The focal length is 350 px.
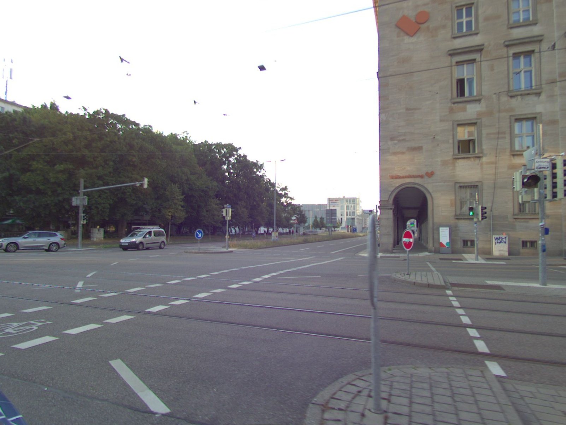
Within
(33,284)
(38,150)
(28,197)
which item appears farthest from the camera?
(38,150)

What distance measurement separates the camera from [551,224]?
903 inches

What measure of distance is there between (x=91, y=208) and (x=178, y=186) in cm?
1158

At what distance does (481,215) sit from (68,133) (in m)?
38.0

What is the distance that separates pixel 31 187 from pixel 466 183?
37.8 m

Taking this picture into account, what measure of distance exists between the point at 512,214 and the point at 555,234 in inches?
98.7

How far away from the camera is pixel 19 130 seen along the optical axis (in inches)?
1351

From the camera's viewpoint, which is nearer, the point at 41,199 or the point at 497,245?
the point at 497,245

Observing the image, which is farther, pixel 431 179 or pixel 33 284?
pixel 431 179

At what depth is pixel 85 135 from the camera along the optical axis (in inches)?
1469

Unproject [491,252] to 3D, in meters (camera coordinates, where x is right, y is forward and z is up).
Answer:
(13.64, 23.90, -2.57)

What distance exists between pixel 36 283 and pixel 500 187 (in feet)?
84.8

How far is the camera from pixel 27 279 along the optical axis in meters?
10.6

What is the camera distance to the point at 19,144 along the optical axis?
3692cm

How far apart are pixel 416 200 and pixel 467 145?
1517 cm

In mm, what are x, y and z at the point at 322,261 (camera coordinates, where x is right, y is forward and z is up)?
(2299, 20752, -2756)

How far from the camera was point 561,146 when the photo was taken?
22.9 metres

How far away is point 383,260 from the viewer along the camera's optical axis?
22.5 metres

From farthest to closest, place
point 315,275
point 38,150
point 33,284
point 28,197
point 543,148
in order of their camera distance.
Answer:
point 38,150 → point 28,197 → point 543,148 → point 315,275 → point 33,284

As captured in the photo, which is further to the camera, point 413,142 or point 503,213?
point 413,142

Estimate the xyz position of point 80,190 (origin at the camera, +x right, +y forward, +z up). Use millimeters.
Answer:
(-21018, 35554, 2213)

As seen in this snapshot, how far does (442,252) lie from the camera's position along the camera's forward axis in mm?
24560

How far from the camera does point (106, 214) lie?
37.9 metres
